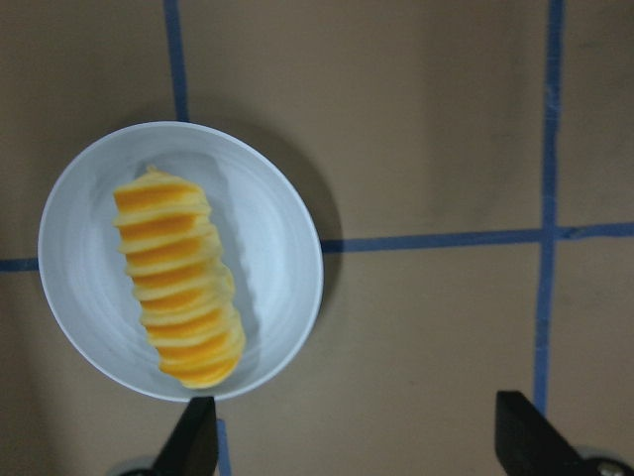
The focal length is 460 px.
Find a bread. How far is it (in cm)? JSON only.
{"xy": [183, 290], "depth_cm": 29.8}
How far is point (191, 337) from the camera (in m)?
0.304
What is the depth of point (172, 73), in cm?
31.3
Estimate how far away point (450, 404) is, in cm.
34.8
